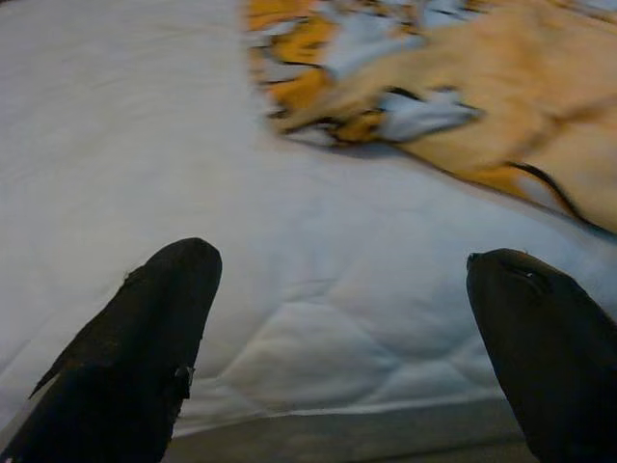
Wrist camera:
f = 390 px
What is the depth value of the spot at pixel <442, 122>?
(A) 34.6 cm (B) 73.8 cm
(A) 34.6 cm
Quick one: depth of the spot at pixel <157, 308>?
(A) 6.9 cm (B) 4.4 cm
(A) 6.9 cm
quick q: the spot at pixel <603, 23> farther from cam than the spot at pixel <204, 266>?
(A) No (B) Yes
(B) Yes
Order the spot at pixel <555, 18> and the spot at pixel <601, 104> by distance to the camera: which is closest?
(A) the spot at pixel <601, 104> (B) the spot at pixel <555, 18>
(A) the spot at pixel <601, 104>
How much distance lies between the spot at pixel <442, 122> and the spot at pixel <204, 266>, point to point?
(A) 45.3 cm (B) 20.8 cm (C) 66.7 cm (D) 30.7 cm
(D) 30.7 cm
